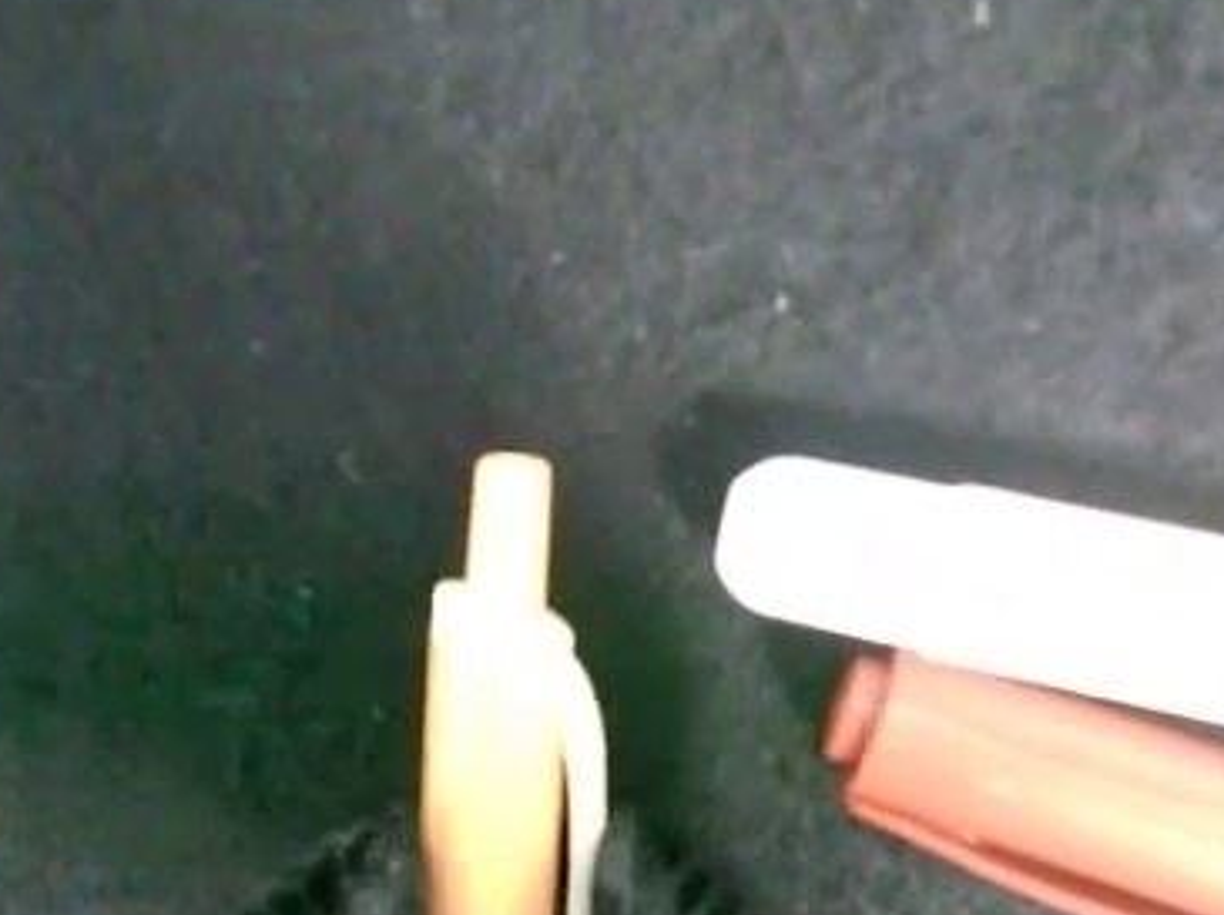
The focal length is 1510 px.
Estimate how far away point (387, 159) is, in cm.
11.5
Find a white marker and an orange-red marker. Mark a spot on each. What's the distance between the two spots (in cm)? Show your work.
White marker: pixel (1182, 611), depth ≈ 10.9 cm
Orange-red marker: pixel (1131, 822), depth ≈ 11.1 cm
Gap in the image plane ≈ 1.6 cm
Depth gap = 11.1 - 10.9 = 0.2 cm
Straight-line distance = √(gap in the image plane² + depth gap²) = √(1.6² + 0.2²) = 1.6 cm
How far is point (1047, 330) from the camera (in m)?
0.110
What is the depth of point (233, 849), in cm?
13.4
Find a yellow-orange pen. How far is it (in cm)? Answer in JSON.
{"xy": [484, 816], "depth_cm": 12.1}
